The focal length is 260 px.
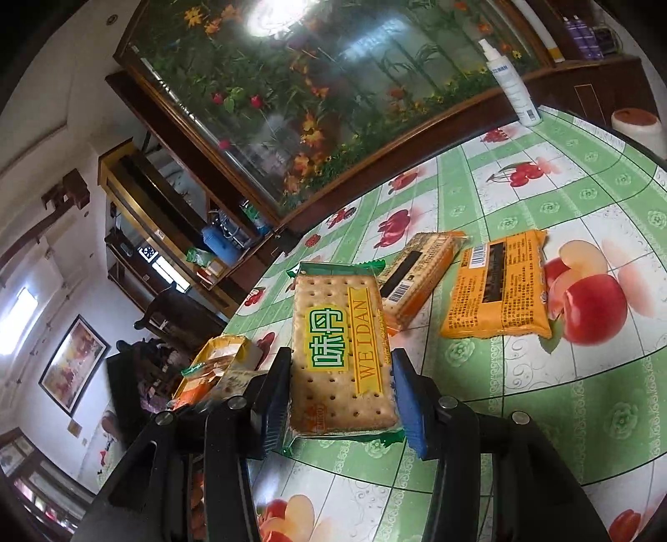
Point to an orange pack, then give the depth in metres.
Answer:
(498, 288), 0.145 metres

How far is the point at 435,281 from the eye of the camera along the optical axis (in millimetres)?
216

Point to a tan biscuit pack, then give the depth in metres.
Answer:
(417, 271), 0.219 metres

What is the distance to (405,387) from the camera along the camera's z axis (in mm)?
86

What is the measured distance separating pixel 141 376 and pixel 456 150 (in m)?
3.563

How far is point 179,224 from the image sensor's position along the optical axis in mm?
1977

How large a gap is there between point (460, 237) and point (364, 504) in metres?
0.231

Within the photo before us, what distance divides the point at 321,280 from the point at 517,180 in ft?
0.867

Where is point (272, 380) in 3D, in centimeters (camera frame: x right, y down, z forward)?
(-2.5, 3.4, 8.7)

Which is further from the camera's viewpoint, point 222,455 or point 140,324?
point 140,324

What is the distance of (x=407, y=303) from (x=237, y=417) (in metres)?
0.165

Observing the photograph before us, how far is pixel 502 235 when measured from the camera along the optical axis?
0.197 metres

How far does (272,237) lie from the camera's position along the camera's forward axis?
1.588 meters

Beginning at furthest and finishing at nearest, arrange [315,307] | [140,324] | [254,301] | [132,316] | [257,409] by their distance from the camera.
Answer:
[132,316] → [140,324] → [254,301] → [315,307] → [257,409]

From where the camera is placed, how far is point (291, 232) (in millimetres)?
703

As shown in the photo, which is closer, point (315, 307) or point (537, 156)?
point (315, 307)

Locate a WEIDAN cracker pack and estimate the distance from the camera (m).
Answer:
(340, 338), 0.116 m

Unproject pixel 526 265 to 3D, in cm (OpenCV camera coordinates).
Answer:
(12.4, -1.4, 13.8)

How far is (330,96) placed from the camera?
0.979 metres

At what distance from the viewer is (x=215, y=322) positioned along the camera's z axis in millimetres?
1233
